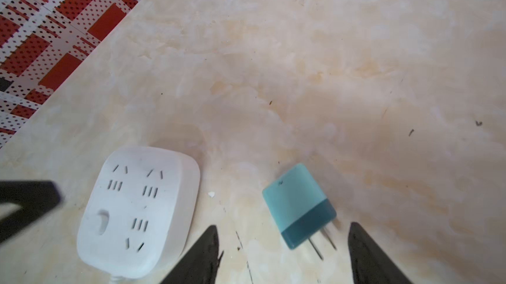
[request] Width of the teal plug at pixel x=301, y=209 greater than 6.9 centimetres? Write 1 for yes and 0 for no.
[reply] 0
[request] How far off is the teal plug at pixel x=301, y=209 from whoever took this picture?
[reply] around 0.140 metres
